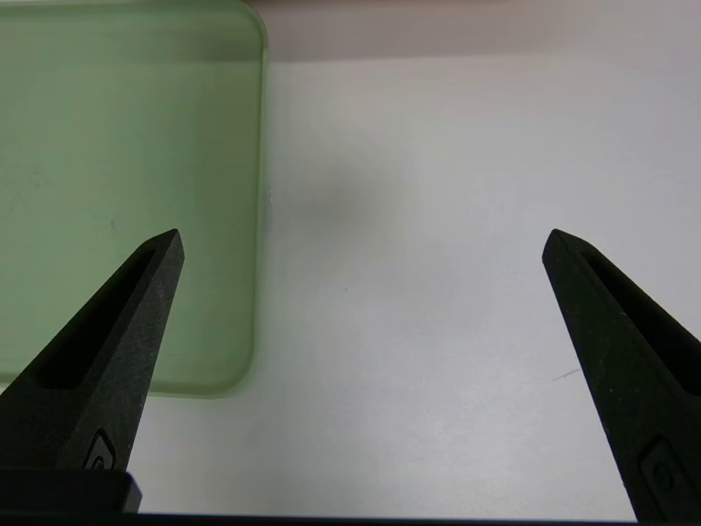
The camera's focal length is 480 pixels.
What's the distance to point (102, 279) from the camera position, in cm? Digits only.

31.8

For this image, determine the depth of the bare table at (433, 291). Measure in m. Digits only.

0.312

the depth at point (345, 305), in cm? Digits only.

31.4

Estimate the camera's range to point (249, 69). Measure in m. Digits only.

0.322

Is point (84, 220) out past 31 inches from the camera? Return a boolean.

False

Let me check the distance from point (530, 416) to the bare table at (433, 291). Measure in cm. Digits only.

9.9

